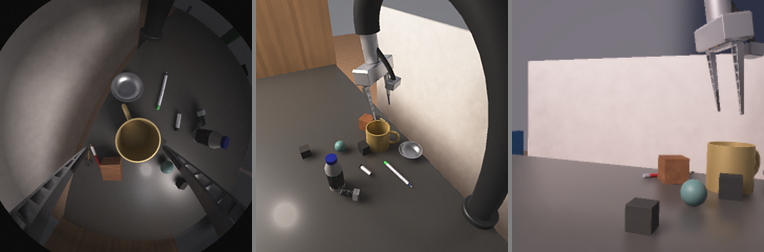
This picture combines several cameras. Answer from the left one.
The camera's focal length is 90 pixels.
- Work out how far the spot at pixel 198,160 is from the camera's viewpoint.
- 0.247 m.
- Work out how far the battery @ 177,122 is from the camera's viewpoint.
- 0.226 m.
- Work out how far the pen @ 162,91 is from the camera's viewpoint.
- 0.225 m.
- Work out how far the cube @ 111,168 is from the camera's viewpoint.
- 0.201 m.
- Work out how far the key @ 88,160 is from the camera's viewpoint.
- 0.248 m.
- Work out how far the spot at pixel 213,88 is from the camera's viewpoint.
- 0.225 m.
